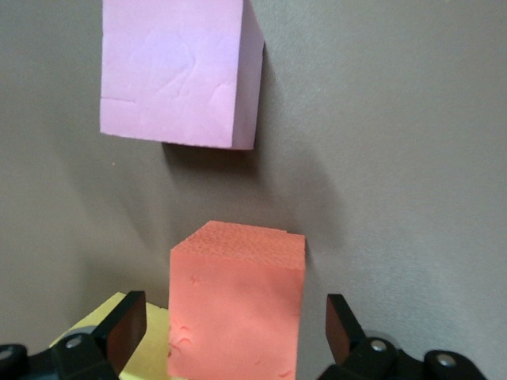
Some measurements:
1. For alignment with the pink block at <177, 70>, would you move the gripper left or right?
That's left.
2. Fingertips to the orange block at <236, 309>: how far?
Around 3.3 cm, I'd say.
